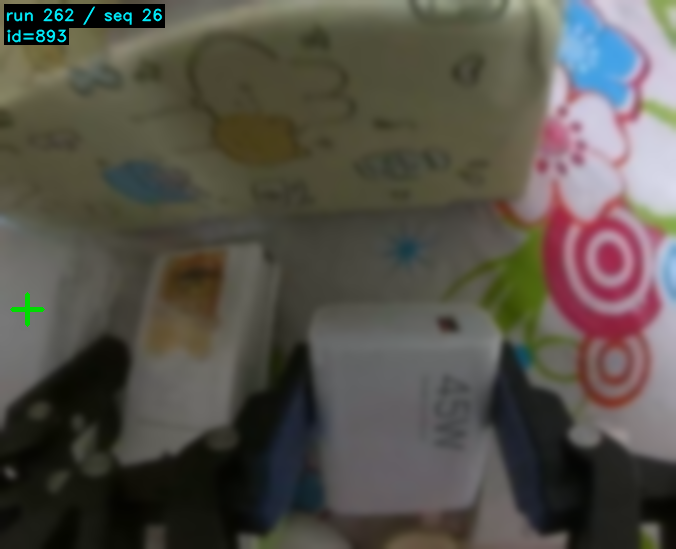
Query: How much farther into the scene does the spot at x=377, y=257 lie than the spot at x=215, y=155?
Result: Approx. 5.3 centimetres
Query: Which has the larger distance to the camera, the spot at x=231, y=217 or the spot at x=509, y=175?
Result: The spot at x=231, y=217
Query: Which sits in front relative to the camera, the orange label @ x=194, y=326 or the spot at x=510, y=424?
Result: The spot at x=510, y=424
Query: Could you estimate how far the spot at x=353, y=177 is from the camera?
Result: Approx. 11.4 centimetres
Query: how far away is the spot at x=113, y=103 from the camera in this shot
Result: Approx. 7.3 centimetres
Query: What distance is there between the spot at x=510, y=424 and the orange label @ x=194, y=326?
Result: Approx. 9.4 centimetres
